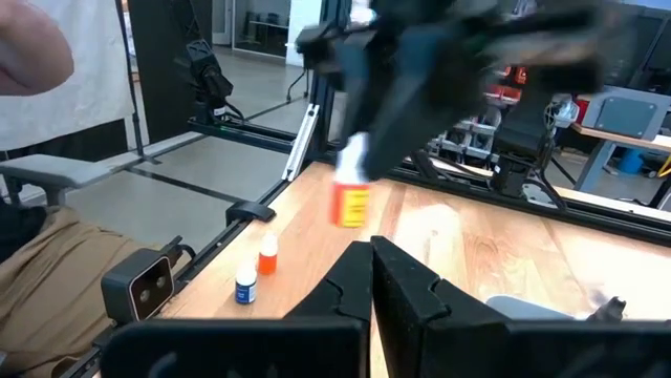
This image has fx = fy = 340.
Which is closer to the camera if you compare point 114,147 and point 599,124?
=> I'd say point 599,124.
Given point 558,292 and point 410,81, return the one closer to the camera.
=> That's point 410,81.
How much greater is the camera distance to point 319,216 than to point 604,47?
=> About 36 cm.
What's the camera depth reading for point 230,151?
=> It's about 280 cm away.
